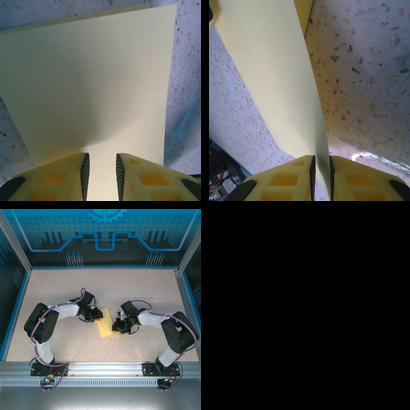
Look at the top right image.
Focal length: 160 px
**up or down in the cam view to aim at the paper at (268,75)
Use a full sentence.**
Going by the hand-eye camera, the hand must shift toward the paper at (268,75) up.

**left or right for the paper at (268,75)
Use a full sentence.**
To grasp the paper at (268,75), the jaws have to slide left.

**depth of the paper at (268,75)
Use a full sentence.**
The paper at (268,75) has a depth from the camera of 11.6 cm.

